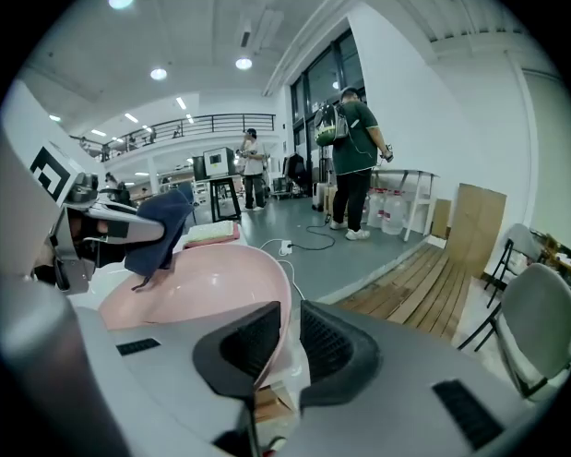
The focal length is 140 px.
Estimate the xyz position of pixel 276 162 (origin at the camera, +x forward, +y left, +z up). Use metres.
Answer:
(5.829, 0.407, 2.873)

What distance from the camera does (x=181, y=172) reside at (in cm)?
462.3

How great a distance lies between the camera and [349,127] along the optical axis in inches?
42.99

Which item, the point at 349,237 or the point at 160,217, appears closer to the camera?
the point at 160,217

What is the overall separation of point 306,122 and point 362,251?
4.58m

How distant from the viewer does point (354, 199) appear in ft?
4.28

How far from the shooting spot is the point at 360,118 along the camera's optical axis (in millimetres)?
1015

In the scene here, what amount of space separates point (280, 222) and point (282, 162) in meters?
4.09

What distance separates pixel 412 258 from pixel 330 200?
4.920 ft

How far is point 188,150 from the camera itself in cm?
440.2

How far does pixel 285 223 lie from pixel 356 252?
1118 mm

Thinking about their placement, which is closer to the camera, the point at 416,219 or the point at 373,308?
the point at 373,308

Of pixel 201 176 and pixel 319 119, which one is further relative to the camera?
pixel 201 176

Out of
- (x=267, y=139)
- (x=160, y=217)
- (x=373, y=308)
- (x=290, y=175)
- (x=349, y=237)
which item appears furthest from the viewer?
(x=267, y=139)

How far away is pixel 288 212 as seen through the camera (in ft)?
8.84

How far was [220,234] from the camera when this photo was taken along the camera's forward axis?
33.5 centimetres

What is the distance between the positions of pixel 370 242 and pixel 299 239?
759 mm

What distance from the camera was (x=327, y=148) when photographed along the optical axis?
345.7 centimetres

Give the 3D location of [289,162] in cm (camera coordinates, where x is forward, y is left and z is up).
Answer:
(433.4, -11.6, 216.9)

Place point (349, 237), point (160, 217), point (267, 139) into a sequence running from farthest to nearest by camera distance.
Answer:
point (267, 139)
point (349, 237)
point (160, 217)

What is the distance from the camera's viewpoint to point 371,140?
1093 millimetres

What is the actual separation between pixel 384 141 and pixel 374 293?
134.4 cm

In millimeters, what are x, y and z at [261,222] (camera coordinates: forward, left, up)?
(2159, 373, 86)
